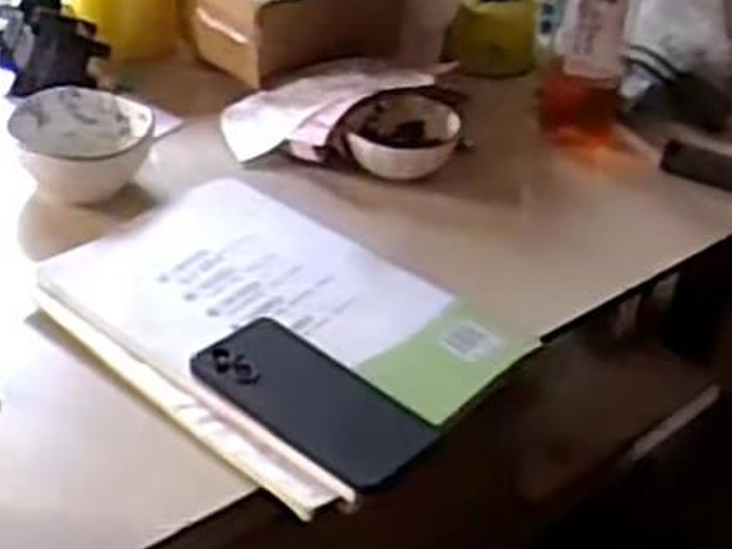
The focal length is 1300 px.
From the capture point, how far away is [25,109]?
3.322ft

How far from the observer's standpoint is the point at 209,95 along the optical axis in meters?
1.172

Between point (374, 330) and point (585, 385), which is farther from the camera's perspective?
point (585, 385)

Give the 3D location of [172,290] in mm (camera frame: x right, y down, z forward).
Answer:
(-134, 11, 896)

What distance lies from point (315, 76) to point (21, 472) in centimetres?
47.9

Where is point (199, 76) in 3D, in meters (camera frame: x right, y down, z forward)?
(-0.154, -0.183, 1.191)

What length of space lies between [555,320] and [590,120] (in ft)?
0.967

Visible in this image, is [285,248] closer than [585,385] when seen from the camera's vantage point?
Yes

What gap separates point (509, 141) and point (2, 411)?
0.505 metres

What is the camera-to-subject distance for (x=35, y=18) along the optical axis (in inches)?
42.26

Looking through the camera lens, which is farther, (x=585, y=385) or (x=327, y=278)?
(x=585, y=385)

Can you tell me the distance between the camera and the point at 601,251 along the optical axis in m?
0.980

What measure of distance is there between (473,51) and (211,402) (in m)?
0.533

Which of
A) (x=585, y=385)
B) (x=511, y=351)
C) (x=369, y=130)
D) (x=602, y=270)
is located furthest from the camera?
(x=585, y=385)

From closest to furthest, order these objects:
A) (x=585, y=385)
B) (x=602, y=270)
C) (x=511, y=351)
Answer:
(x=511, y=351) → (x=602, y=270) → (x=585, y=385)

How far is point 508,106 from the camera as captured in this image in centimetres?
116.5

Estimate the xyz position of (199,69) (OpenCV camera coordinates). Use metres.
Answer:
(-0.155, -0.190, 1.196)

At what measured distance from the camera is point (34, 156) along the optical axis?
39.14 inches

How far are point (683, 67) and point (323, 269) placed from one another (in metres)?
0.471

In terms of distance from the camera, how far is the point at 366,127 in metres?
1.096

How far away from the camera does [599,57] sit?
107.4 centimetres

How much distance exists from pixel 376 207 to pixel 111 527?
14.92 inches

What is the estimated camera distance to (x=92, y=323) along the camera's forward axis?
2.855 ft
